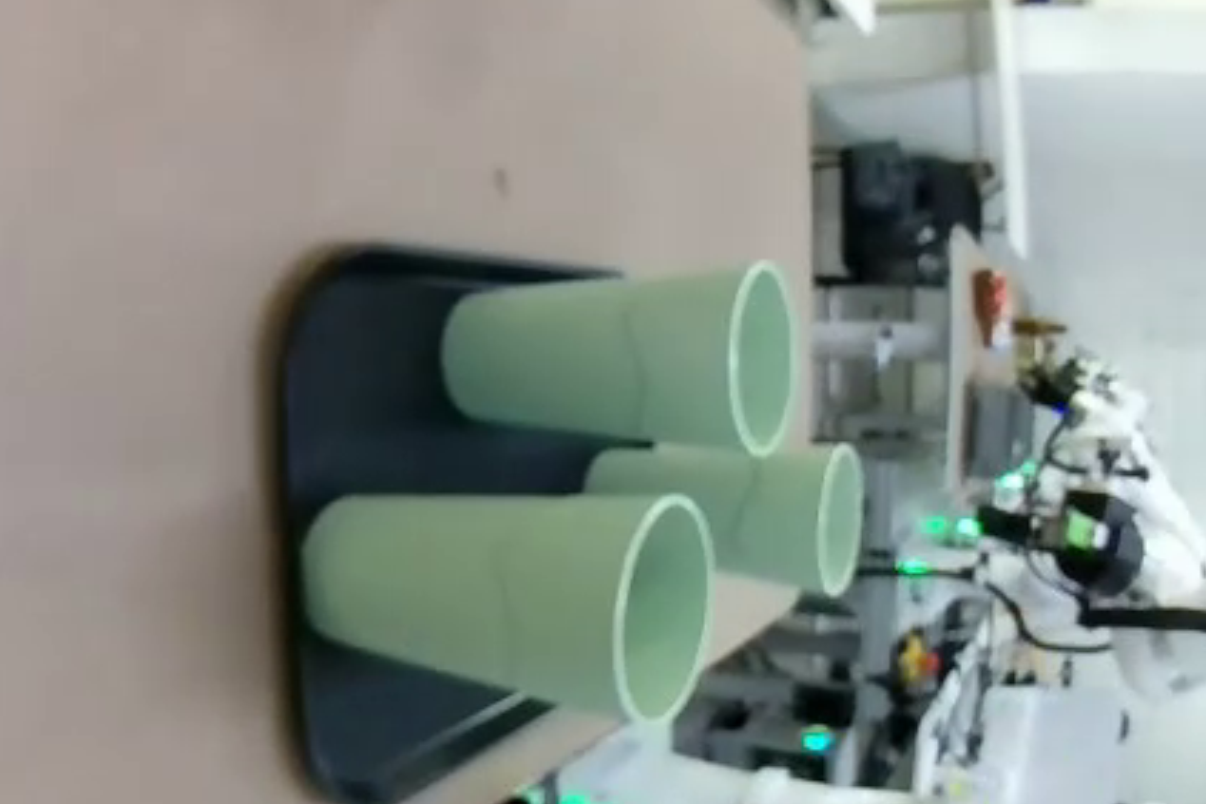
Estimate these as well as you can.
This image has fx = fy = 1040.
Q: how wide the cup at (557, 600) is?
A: 74 millimetres.
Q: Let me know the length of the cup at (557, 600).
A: 170 millimetres.
